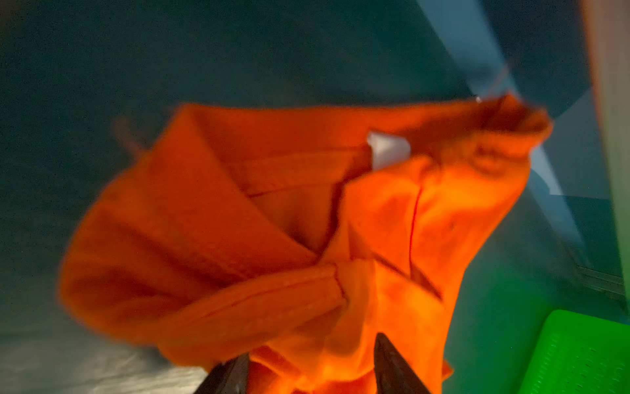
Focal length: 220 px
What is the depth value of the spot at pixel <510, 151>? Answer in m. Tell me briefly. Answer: I'd estimate 0.134 metres.
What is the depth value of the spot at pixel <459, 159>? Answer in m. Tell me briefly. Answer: I'd estimate 0.128 metres.
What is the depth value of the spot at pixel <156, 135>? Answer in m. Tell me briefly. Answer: I'd estimate 0.074 metres.
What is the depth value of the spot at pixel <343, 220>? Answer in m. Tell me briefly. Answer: I'd estimate 0.112 metres.
